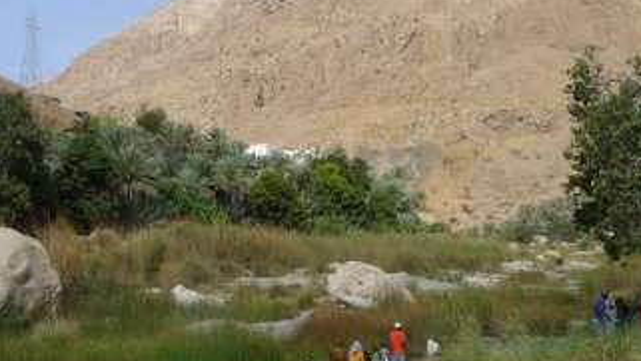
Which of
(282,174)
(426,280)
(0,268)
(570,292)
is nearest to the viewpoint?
(0,268)

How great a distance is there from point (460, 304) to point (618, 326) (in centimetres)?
591

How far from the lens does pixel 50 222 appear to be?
3203 centimetres

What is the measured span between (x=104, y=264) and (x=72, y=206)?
1315 cm

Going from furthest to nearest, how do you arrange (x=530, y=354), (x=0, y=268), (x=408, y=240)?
(x=408, y=240)
(x=0, y=268)
(x=530, y=354)

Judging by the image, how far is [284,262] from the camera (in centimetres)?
2849

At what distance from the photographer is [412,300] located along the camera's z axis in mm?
19476

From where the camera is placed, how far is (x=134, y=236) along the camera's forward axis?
26.1m

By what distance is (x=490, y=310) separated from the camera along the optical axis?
17905 mm

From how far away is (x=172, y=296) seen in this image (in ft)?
63.3

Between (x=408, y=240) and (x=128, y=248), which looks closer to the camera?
(x=128, y=248)

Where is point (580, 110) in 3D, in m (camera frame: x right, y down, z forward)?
(4.32, -1.18, 16.53)

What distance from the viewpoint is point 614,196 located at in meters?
15.3

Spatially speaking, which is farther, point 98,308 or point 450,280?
point 450,280

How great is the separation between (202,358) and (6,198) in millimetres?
19304

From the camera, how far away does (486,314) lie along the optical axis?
1756 centimetres

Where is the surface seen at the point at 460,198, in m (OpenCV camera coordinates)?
(11.51, 1.46, 81.13)

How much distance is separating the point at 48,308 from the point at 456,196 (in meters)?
67.5

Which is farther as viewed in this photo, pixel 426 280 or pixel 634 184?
pixel 426 280

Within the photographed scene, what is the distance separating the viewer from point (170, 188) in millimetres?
38556

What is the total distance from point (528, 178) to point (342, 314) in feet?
220

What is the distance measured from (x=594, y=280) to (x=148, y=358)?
15751mm

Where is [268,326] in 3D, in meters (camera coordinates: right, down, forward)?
(-0.89, 2.48, 16.28)
